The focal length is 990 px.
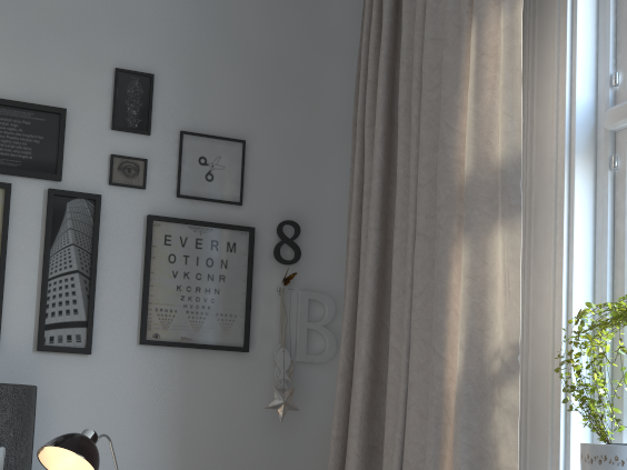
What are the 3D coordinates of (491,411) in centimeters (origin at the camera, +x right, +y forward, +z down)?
(43, 238, 43)

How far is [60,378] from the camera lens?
2.95m

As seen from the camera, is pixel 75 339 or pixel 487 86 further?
pixel 75 339

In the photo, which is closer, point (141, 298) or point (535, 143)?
point (535, 143)

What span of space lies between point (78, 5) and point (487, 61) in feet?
4.45

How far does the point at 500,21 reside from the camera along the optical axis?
2.59 metres

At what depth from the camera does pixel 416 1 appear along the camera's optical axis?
3.00 meters

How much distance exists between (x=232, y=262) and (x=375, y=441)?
79cm

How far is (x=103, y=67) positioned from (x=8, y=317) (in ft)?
2.81

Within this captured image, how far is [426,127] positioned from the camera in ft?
9.03

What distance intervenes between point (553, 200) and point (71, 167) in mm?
1454

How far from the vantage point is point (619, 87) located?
2.61 m

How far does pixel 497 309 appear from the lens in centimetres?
242

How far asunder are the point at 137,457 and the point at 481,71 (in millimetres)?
1530

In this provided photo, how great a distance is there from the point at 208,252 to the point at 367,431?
0.81 meters

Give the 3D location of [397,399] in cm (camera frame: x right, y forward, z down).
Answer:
(23, 273, 46)

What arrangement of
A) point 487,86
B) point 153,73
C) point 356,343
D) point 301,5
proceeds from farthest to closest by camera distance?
point 301,5 > point 153,73 > point 356,343 > point 487,86

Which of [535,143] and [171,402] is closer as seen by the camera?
[535,143]

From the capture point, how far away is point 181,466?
3.05 m

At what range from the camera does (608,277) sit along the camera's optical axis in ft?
8.26

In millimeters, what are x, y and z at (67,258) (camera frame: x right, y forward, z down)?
(-760, 3005, 71)

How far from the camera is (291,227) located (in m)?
3.35

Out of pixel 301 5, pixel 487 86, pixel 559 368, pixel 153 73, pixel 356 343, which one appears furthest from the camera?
pixel 301 5
